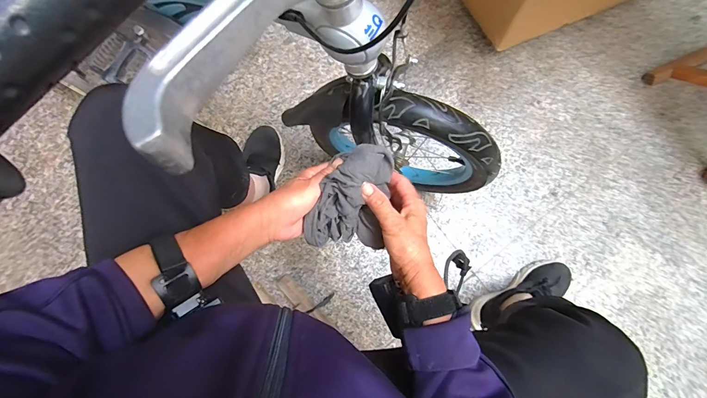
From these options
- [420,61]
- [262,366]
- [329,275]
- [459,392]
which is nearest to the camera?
[262,366]

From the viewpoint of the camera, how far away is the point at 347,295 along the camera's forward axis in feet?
2.52

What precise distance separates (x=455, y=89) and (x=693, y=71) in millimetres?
541

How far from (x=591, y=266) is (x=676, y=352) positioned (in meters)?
0.26

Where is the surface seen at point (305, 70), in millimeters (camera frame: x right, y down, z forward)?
(-118, -314, 846)

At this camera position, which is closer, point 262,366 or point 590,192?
point 262,366

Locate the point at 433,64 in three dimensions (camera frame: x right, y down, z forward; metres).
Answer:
(0.199, -0.333, 0.861)

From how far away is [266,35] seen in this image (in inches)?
33.09

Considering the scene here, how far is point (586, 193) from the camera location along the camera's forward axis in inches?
32.67

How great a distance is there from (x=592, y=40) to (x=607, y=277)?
1.960 ft

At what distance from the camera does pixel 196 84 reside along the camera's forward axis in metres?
0.07

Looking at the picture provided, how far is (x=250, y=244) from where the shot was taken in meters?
0.38

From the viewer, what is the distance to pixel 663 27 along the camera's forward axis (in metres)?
0.90

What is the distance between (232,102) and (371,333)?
0.61 m

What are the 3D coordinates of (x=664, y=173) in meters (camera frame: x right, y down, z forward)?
(0.747, -0.061, 0.834)

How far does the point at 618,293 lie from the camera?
2.584ft

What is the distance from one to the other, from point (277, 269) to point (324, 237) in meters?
0.39

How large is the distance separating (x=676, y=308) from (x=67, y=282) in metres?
1.10

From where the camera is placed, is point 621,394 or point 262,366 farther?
point 621,394

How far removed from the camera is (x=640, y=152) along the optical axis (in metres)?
0.85

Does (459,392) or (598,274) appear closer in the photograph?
(459,392)

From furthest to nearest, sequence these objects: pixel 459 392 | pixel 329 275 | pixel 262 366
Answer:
pixel 329 275 → pixel 459 392 → pixel 262 366

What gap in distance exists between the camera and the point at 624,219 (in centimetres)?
81.7
